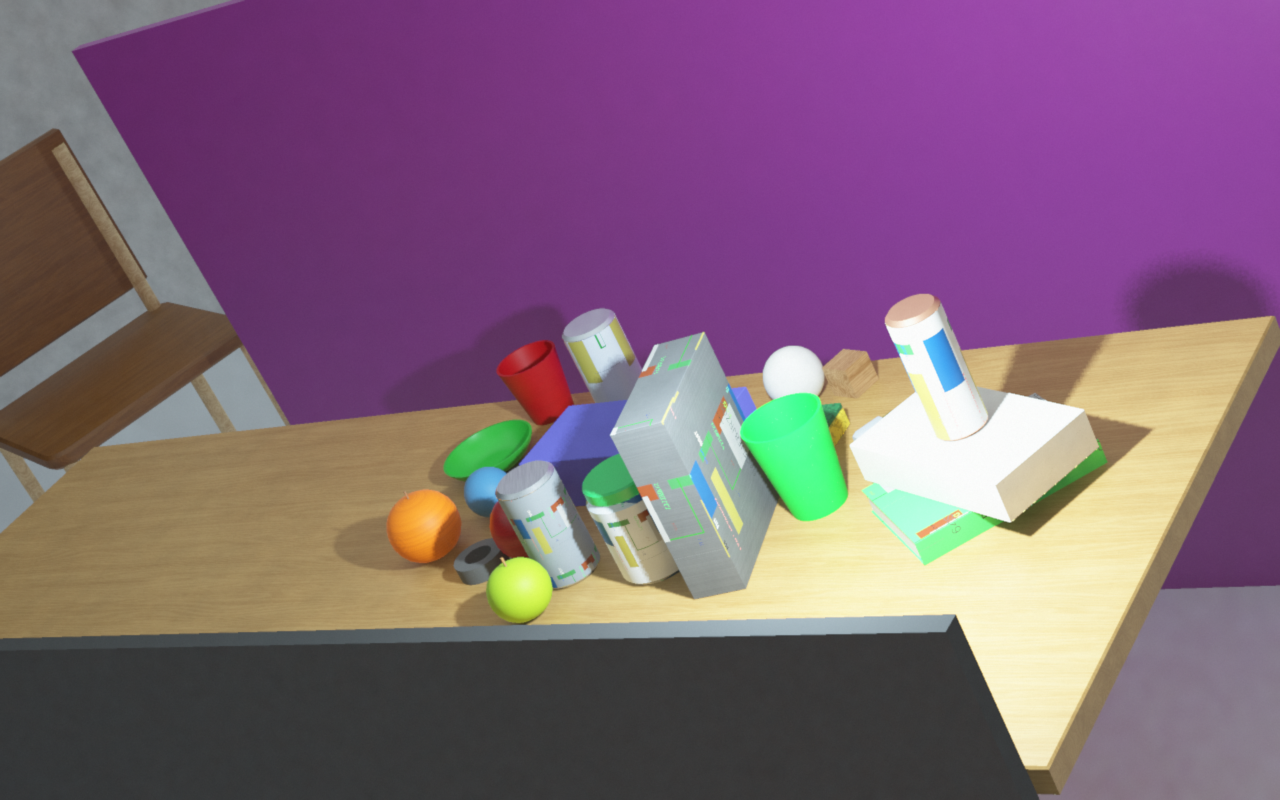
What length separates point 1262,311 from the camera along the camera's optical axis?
2509 millimetres

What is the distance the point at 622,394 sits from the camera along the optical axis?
248.2 centimetres

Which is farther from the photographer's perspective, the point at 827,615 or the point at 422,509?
the point at 422,509

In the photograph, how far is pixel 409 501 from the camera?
238.3 centimetres

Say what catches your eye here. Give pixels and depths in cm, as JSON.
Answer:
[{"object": "box", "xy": [696, 466], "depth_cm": 203.7}, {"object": "can", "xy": [548, 523], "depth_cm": 219.0}]

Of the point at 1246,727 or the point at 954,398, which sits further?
the point at 1246,727

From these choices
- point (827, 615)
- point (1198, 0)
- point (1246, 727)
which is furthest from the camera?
point (1246, 727)

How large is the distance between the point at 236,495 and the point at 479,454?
16.19 inches

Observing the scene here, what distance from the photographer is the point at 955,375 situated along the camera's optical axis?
1.969 metres

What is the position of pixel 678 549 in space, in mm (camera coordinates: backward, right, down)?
(-2070, 37, 143)

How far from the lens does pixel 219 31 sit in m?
3.072

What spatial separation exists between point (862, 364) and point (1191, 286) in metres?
0.477

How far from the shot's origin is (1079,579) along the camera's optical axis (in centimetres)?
185.5

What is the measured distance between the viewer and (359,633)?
1.923 m

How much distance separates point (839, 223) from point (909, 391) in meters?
0.510

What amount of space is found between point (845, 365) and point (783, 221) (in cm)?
51.2

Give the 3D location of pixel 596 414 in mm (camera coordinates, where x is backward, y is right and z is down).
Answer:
(-2402, -48, 16)

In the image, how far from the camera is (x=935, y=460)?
78.25 inches
